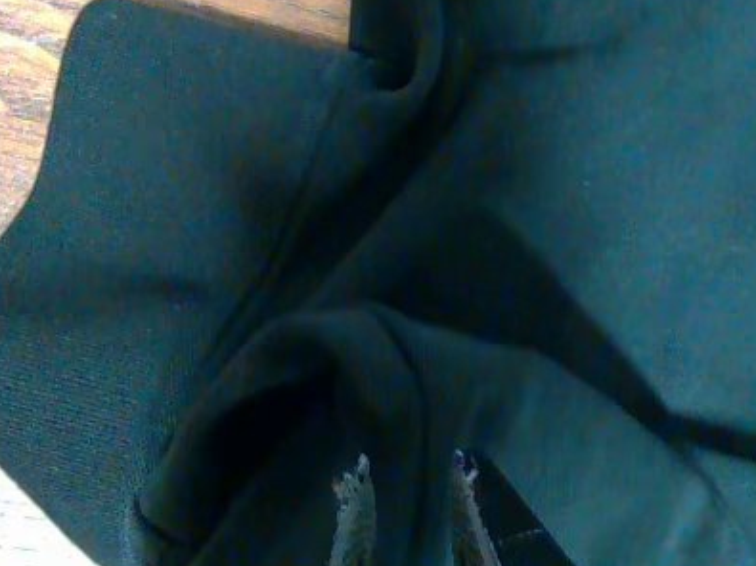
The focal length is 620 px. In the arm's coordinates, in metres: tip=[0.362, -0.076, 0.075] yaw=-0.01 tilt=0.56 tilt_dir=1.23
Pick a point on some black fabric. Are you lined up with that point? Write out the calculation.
Black fabric: pixel (588, 234)
Where the gripper would land: (348, 398)
Offset right in the image ≈ 0.073 m
Offset up in the image ≈ 0.050 m
Image right, in the arm's axes = (cos(yaw), sin(yaw)) = (cos(-0.01), sin(-0.01)) = (1.000, -0.010)
Image up, in the arm's axes = (-sin(yaw), cos(yaw)) = (0.010, 1.000)
Move = offset right × image right + offset up × image up = 0.073 × (1.000, -0.010) + 0.050 × (0.010, 1.000) = (0.073, 0.049) m
New position = tip + move = (0.362, -0.076) + (0.073, 0.049) = (0.435, -0.027) m
Length of the move = √(0.073² + 0.049²) = 0.088 m
Lined up (within 0.02 m)? 0.088 ≥ 0.02, so no
